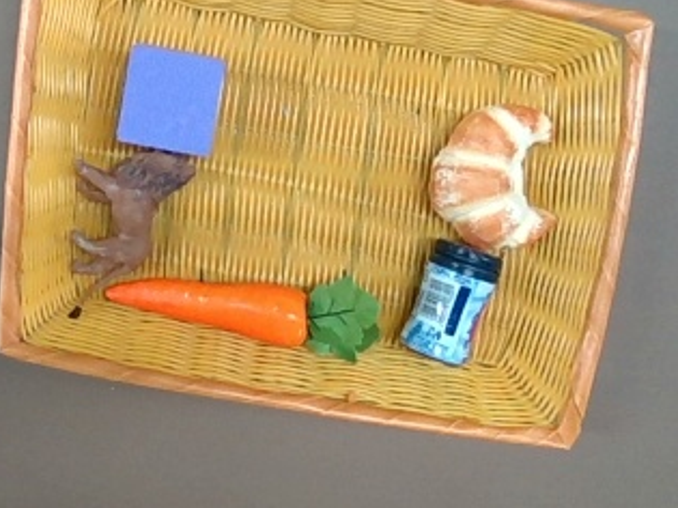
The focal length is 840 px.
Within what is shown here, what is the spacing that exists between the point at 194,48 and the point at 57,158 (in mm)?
121

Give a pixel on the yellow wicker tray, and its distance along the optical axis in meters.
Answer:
(18, 153), 0.507 meters

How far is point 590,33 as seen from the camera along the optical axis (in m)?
0.549

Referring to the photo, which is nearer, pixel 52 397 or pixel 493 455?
pixel 52 397

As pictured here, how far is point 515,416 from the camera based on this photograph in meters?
0.590

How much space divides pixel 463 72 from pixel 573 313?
0.596 ft

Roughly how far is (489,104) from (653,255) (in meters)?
0.164

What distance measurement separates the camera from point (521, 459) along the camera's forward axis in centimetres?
64.0

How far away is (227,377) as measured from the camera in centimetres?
55.9

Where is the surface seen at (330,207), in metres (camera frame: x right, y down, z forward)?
(-0.007, -0.033, 0.595)

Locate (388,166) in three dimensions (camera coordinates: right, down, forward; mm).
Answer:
(34, -62, 595)

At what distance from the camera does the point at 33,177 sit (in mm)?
521

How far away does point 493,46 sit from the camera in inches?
22.50

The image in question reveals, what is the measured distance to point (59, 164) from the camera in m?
0.546

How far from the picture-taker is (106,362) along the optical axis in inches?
21.24

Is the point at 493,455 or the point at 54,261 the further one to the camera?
the point at 493,455

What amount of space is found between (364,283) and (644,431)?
23.9 centimetres
